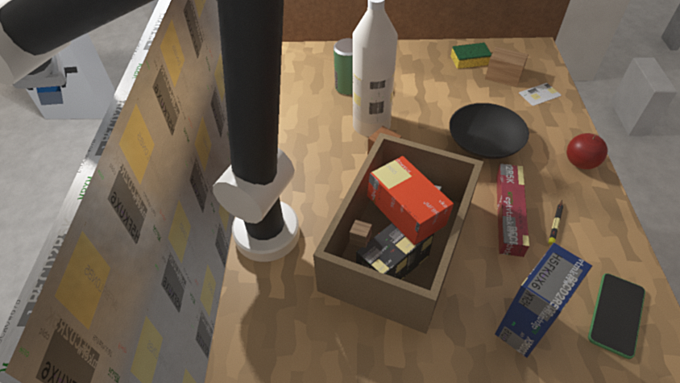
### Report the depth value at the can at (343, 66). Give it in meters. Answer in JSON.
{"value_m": 1.129}

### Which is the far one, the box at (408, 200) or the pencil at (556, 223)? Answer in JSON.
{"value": "pencil"}

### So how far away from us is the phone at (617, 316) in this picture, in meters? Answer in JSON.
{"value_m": 0.810}

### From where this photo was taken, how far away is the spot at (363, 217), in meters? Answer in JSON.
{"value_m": 0.956}

